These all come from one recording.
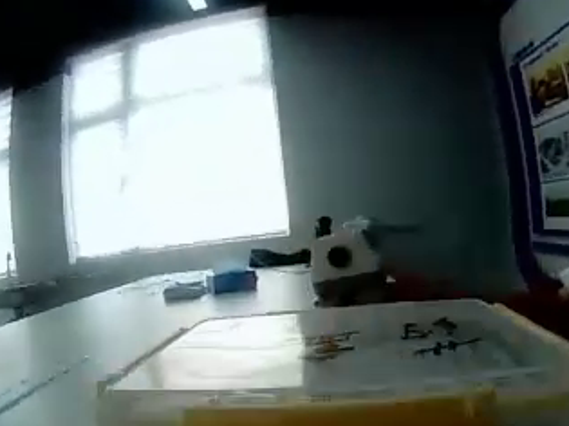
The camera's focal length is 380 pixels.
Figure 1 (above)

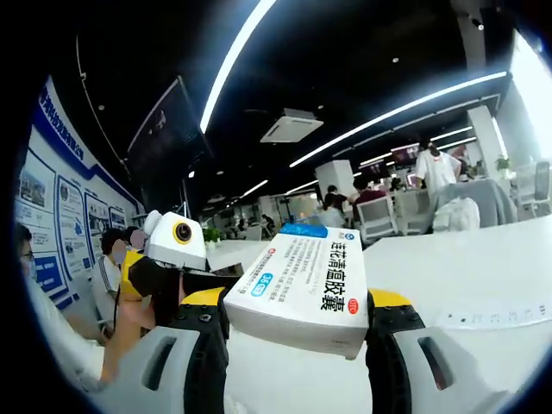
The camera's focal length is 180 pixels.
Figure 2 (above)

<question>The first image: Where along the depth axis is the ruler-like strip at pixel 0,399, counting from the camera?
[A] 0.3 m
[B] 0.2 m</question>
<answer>A</answer>
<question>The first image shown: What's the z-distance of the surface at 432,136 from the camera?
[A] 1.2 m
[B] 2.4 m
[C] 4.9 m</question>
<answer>B</answer>
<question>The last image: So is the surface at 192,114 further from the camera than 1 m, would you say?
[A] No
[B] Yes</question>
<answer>A</answer>
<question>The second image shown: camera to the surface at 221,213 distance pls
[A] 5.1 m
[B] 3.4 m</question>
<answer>A</answer>
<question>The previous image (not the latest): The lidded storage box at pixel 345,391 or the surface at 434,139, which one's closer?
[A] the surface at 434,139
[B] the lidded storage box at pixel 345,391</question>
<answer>B</answer>
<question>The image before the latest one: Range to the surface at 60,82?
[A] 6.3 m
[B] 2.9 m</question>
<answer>B</answer>
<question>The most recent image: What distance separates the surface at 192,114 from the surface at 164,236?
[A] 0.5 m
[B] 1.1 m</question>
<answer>A</answer>
